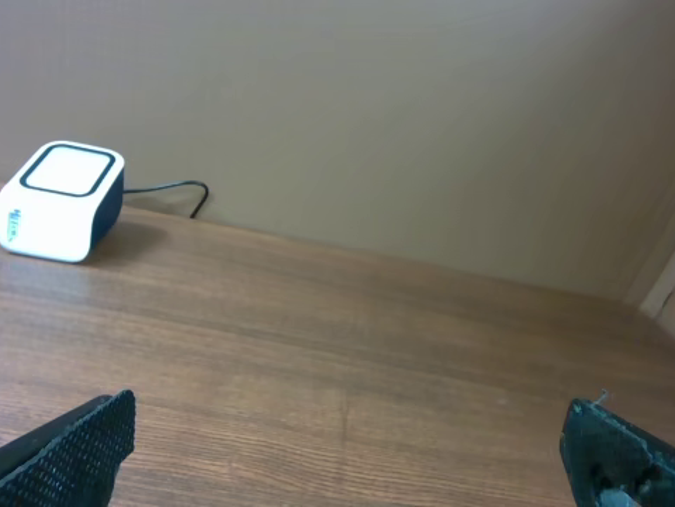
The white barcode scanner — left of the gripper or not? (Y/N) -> Y
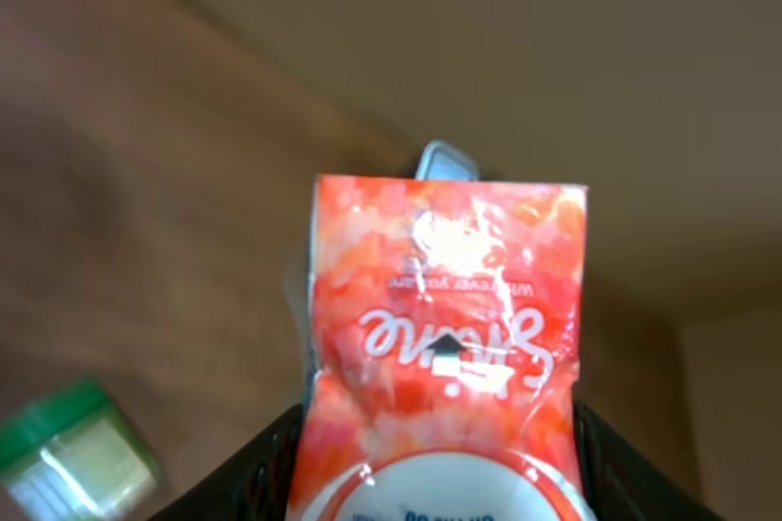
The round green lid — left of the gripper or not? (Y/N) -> Y
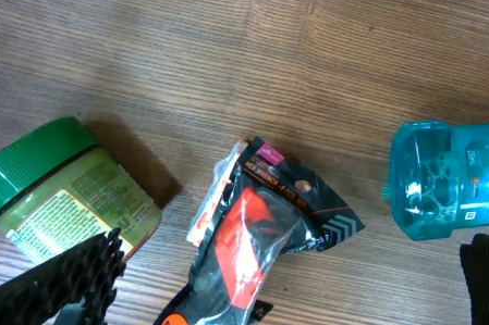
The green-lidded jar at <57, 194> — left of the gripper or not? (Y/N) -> Y
